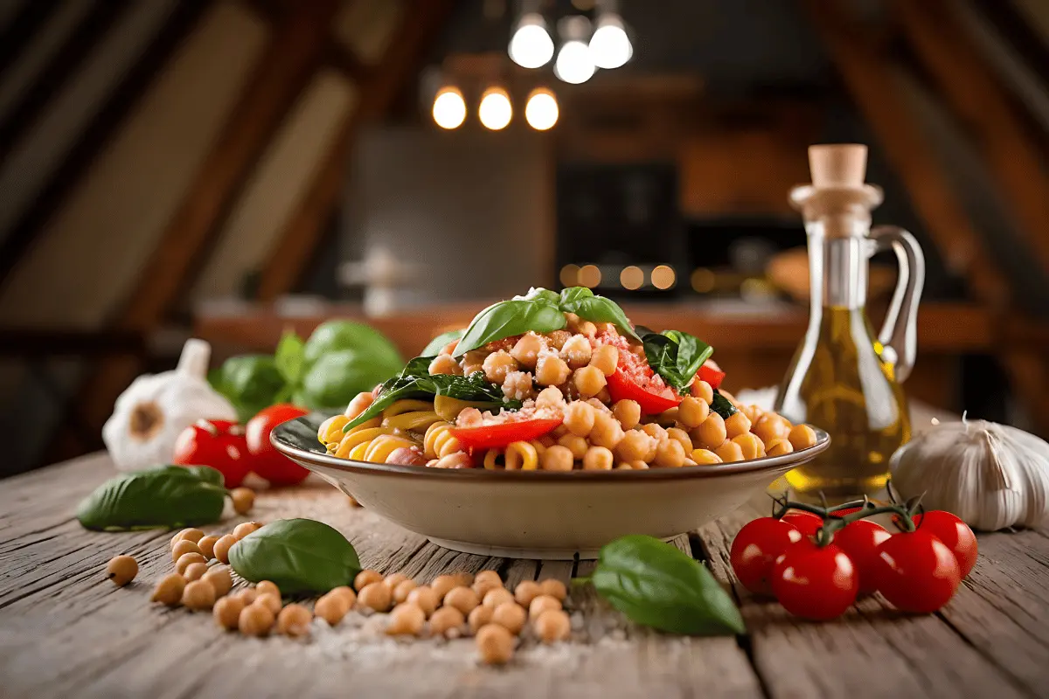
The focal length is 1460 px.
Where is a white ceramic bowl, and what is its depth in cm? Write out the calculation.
Position in the image: (539, 499)
Endpoints: (274, 445), (812, 457)
Size in the image = √((812 − 274)² + (457 − 445)²) = 538 px
Actual size ≈ 19.8 cm
Depth = focal length × actual size / size in the image = 1460 × 19.8 / 538 = 53.7 cm
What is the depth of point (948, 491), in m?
0.630
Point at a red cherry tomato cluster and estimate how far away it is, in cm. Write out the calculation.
Position in the image: (854, 560)
Endpoints: (730, 560), (976, 557)
Size in the image = √((976 − 730)² + (560 − 557)²) = 246 px
Actual size ≈ 8.6 cm
Depth = focal length × actual size / size in the image = 1460 × 8.6 / 246 = 51.0 cm
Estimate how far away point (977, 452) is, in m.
0.633
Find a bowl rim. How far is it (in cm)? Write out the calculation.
Position in the image: (534, 474)
Endpoints: (269, 440), (819, 453)
Size in the image = √((819 − 269)² + (453 − 440)²) = 550 px
Actual size ≈ 20.0 cm
Depth = focal length × actual size / size in the image = 1460 × 20.0 / 550 = 53.1 cm
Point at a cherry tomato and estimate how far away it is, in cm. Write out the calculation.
Position in the image: (503, 432)
Endpoints: (456, 438), (560, 422)
Size in the image = √((560 − 456)² + (438 − 422)²) = 105 px
Actual size ≈ 3.8 cm
Depth = focal length × actual size / size in the image = 1460 × 3.8 / 105 = 52.8 cm
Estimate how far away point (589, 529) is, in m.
0.538
